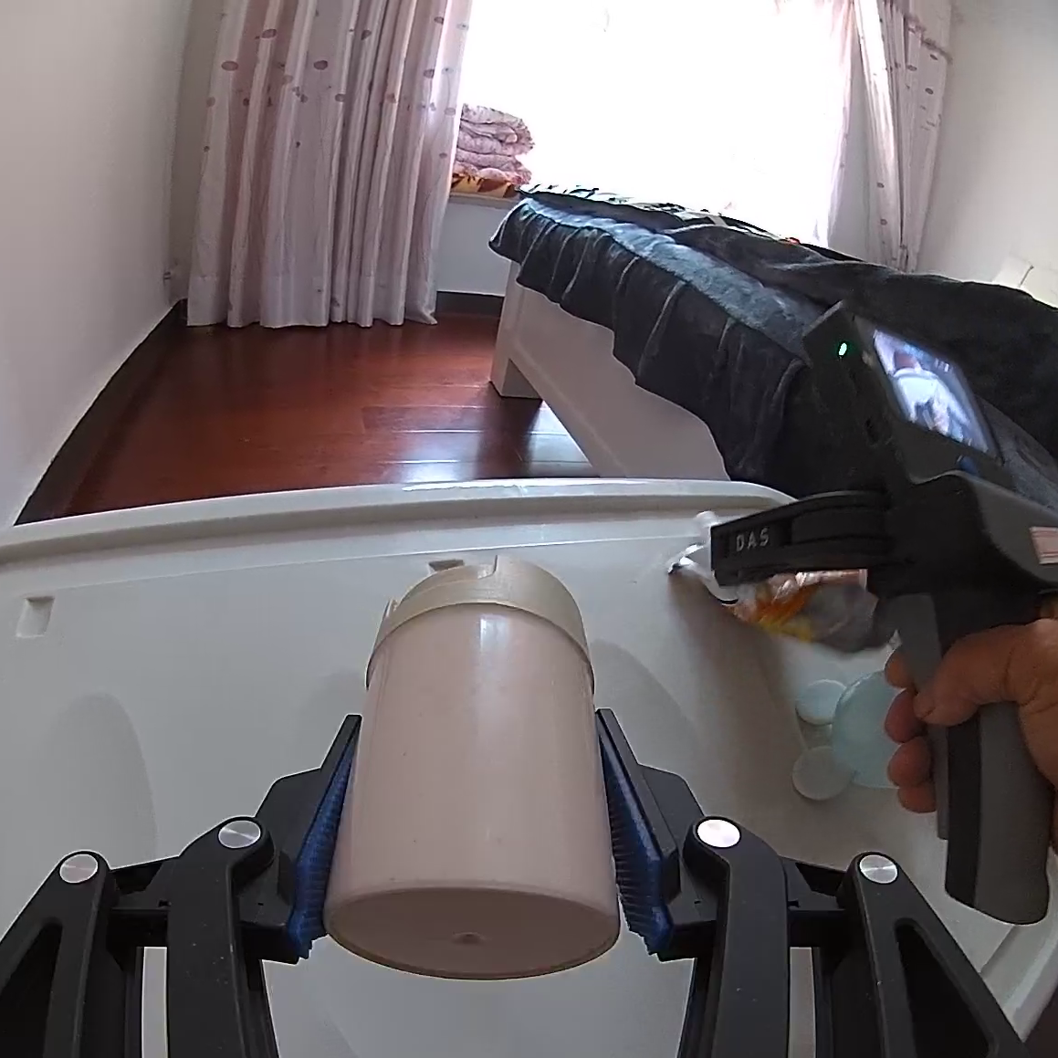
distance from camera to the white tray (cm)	22.3
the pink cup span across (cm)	4.2
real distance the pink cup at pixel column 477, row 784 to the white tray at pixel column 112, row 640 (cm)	22.7
